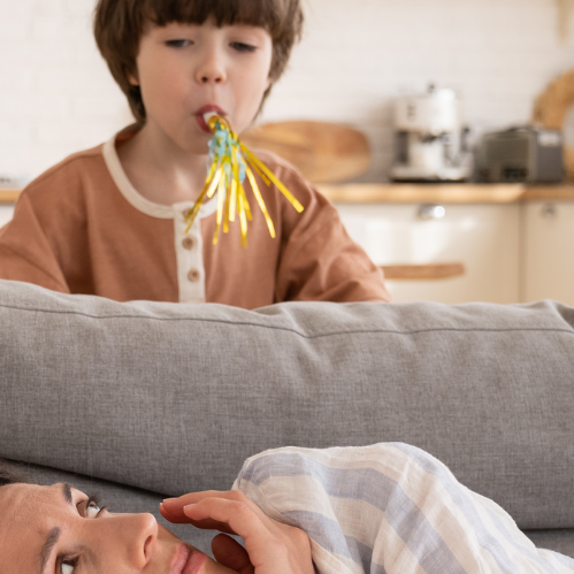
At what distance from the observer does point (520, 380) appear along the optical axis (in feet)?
4.57

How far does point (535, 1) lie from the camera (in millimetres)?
5681

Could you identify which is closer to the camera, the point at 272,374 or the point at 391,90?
the point at 272,374

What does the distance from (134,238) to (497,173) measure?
3.41 m

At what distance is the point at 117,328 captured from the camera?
1.33 meters

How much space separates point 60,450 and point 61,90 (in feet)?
13.5

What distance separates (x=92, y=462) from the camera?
1276 millimetres

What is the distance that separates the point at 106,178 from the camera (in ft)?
6.84

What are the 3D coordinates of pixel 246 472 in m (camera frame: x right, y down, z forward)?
(-0.04, 0.16, 1.19)

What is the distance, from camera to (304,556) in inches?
43.0

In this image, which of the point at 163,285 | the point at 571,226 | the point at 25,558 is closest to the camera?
the point at 25,558

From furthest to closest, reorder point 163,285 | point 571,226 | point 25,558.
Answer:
point 571,226 > point 163,285 > point 25,558

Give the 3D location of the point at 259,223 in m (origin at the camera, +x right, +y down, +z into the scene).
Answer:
(-0.04, -0.10, 2.12)

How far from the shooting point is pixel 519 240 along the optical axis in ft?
16.9

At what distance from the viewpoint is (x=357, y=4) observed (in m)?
5.52

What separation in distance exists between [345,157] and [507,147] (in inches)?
24.9

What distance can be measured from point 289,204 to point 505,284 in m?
3.11

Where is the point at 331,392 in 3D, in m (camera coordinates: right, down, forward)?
(0.04, 0.10, 1.34)

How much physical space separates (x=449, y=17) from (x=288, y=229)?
146 inches

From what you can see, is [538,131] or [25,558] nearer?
[25,558]

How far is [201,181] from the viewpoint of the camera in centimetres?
211

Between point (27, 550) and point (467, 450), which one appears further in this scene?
point (467, 450)

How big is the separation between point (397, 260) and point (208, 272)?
2.95m
